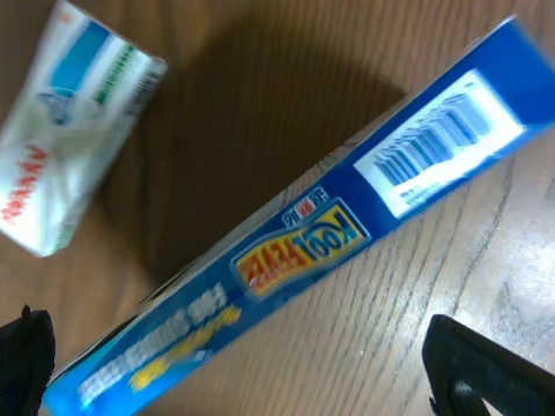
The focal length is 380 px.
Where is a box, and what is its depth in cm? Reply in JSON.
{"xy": [500, 97], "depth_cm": 8.4}
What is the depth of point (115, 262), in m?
0.223
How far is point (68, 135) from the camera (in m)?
0.182
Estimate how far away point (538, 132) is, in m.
0.085
